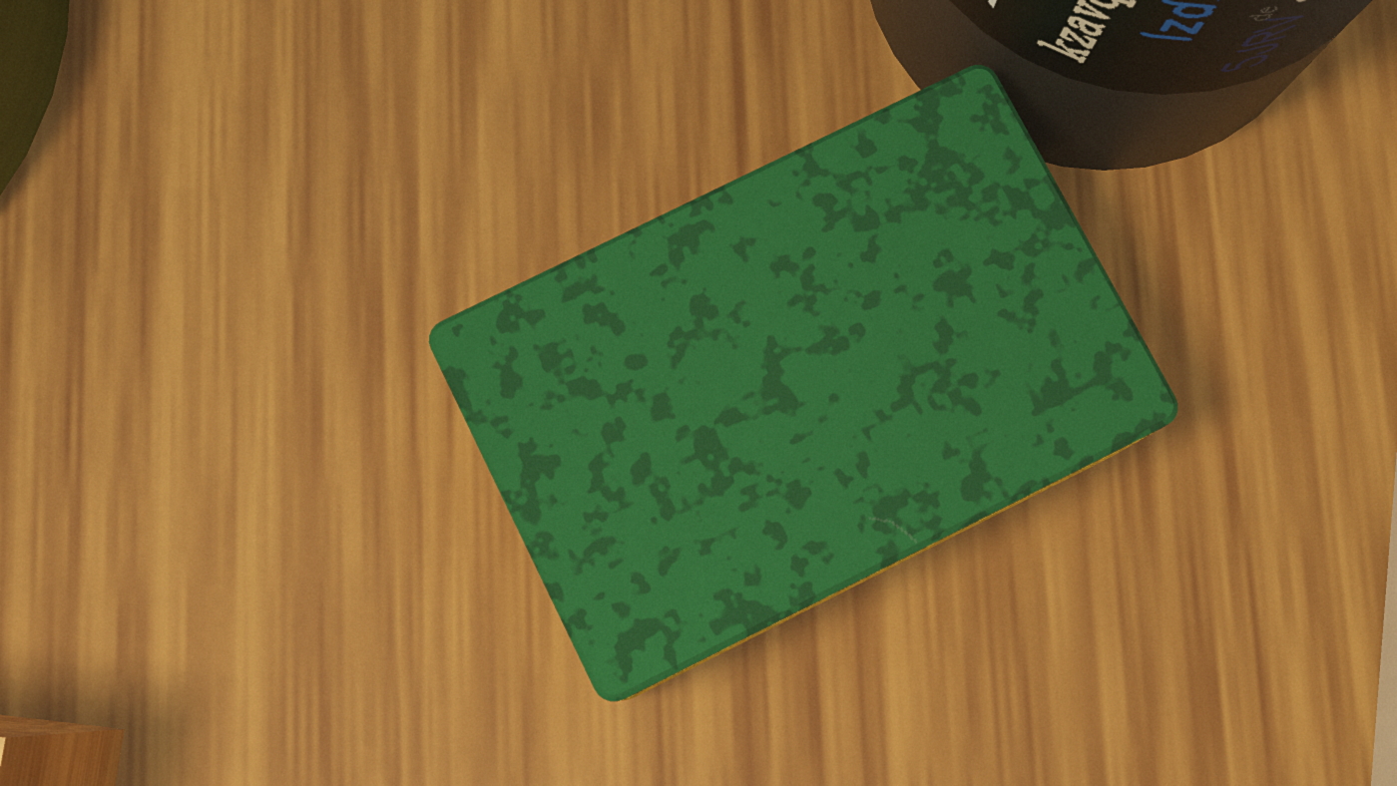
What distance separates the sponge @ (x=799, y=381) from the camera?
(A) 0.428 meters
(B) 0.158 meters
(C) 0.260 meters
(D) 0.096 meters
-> (C)
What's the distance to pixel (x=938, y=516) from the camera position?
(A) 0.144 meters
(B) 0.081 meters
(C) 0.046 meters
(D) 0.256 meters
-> (D)
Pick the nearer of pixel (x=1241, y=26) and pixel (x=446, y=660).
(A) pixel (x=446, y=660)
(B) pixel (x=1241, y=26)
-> (B)
